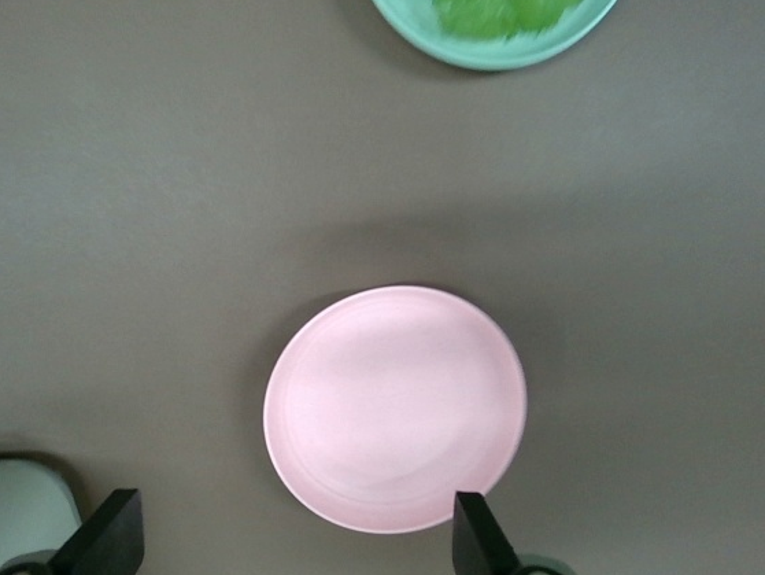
How would the gripper need to translate, in its own coordinates, for its tips to touch the light blue plate at [483, 52]? 11.6 cm right, 23.1 cm up and 22.2 cm forward
How far ahead of the fingertips, in the direction they point, is the pink plate at [398, 400]? 25.6 cm
Horizontally speaking, is the pink plate at [398, 400] right of the tool tip? (yes/no) Yes
